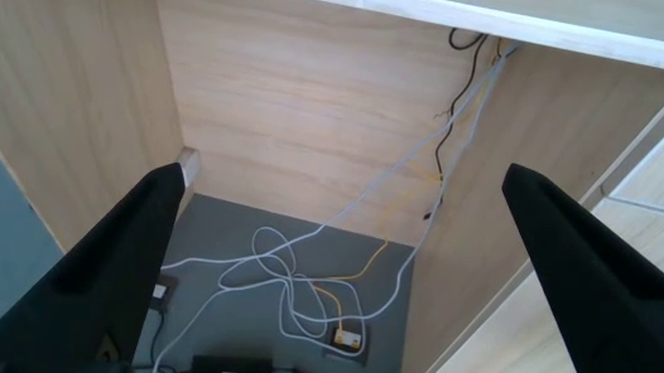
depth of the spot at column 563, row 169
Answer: 49.6 cm
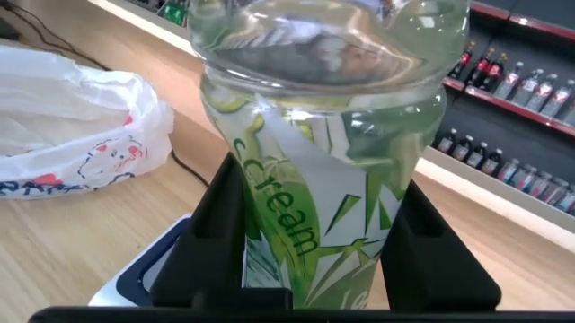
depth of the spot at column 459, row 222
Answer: 46.6 cm
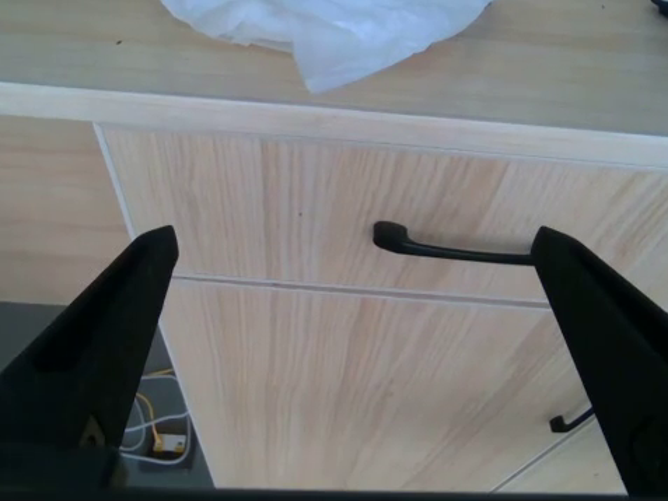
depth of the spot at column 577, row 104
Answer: 26.1 cm
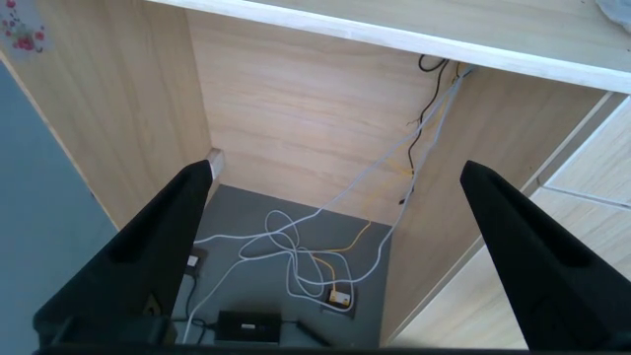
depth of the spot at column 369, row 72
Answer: 79.4 cm
